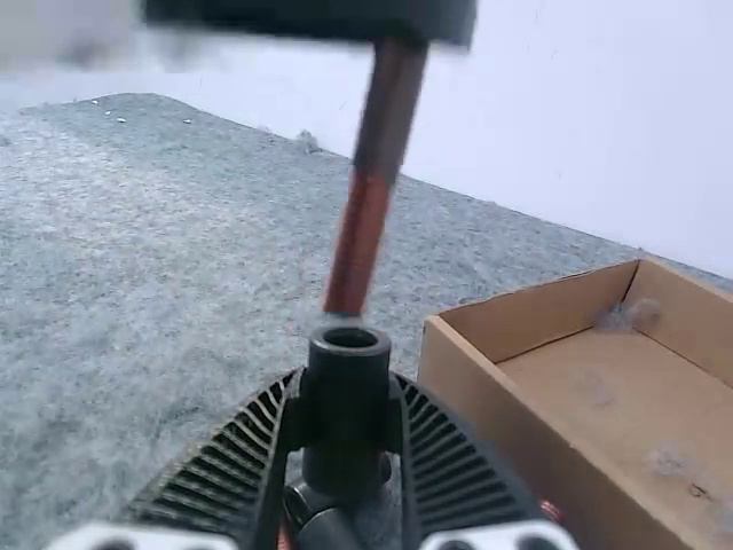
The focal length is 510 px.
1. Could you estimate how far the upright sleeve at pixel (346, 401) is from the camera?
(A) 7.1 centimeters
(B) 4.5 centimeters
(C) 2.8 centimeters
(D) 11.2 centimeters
D
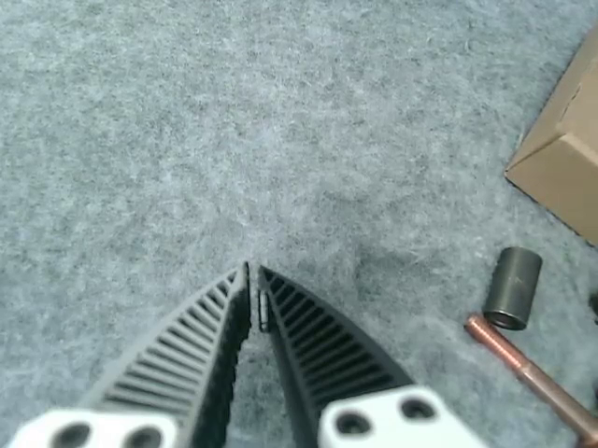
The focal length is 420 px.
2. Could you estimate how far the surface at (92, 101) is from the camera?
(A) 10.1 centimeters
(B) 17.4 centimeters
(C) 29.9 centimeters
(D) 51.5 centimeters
B
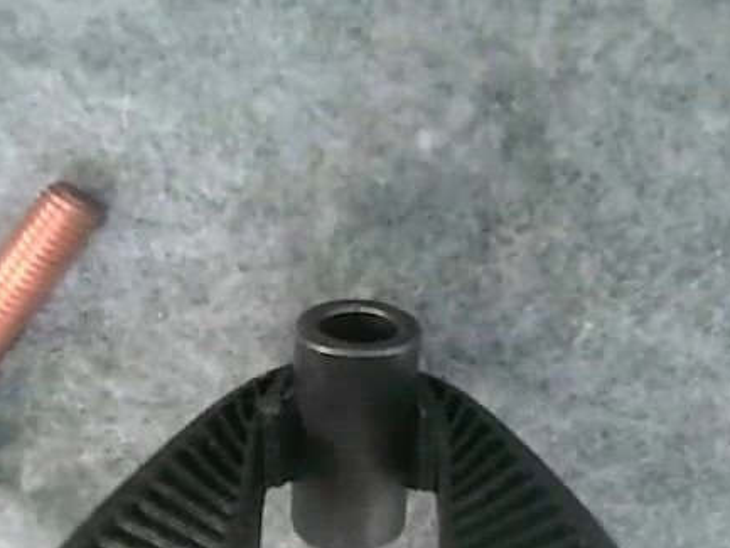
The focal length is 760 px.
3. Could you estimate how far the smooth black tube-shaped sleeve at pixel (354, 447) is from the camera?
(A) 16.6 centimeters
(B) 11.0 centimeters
B
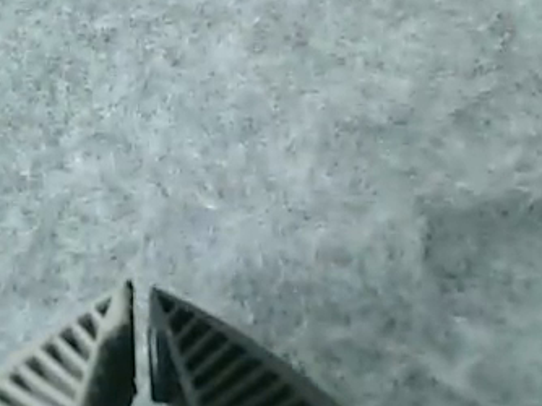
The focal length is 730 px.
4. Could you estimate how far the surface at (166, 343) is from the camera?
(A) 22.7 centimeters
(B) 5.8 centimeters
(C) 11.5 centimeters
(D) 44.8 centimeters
C
